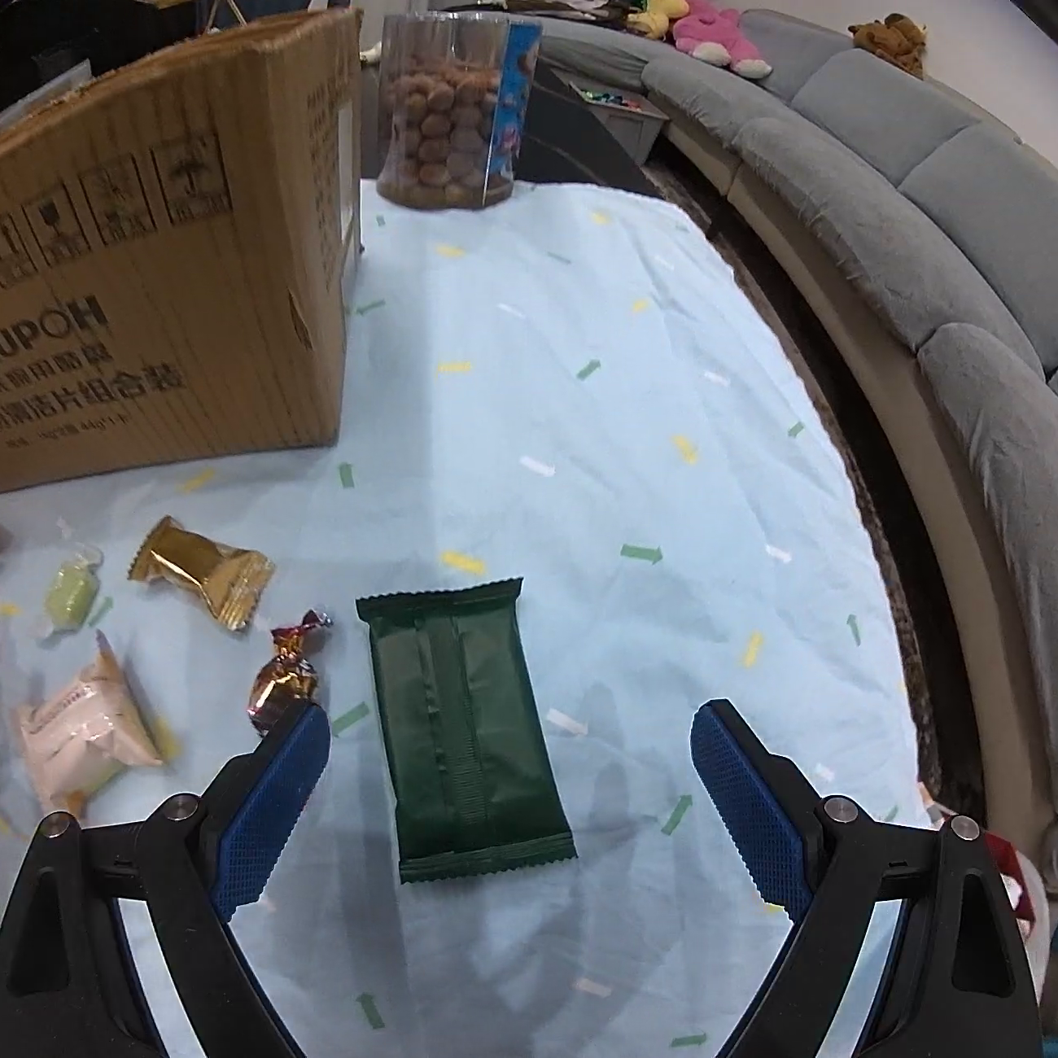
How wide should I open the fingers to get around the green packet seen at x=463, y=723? 47 mm
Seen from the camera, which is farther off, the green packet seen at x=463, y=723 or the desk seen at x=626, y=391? the desk
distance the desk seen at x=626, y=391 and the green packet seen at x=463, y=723 160 mm
